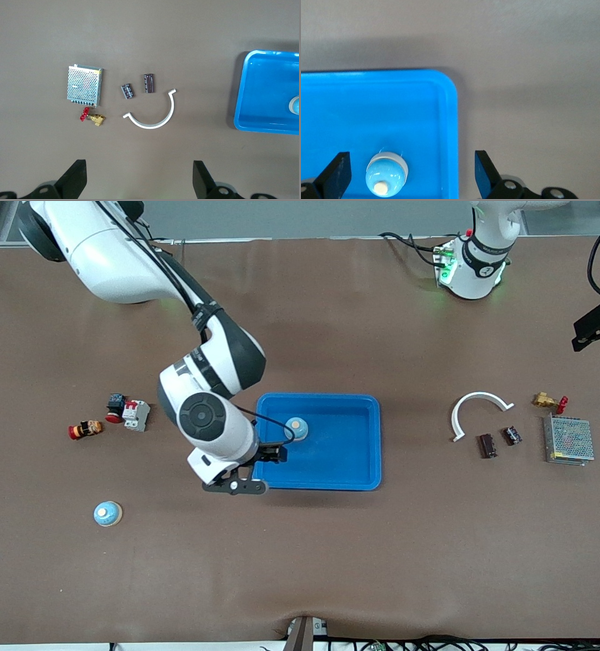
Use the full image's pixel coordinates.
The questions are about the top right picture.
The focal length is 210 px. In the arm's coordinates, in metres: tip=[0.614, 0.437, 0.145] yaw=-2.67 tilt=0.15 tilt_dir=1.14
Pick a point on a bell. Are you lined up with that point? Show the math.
Bell: at (385, 176)
Where the gripper would land: (429, 99)
Gap right in the picture ≈ -0.060 m
Gap up in the picture ≈ -0.105 m
Picture right, in the arm's axes = (cos(yaw), sin(yaw)) = (cos(-2.67), sin(-2.67)) = (-0.891, -0.454)
Picture up, in the arm's axes = (-sin(yaw), cos(yaw)) = (0.454, -0.891)
Move = gap right × picture right + gap up × picture up = -0.060 × (-0.891, -0.454) + (-0.105) × (0.454, -0.891) = (0.006, 0.121) m
New position = tip + move = (0.614, 0.437) + (0.006, 0.121) = (0.620, 0.558) m
Length of the move = √(0.006² + 0.121²) = 0.121 m
Lined up (within 0.02 m)? 0.121 ≥ 0.02, so no
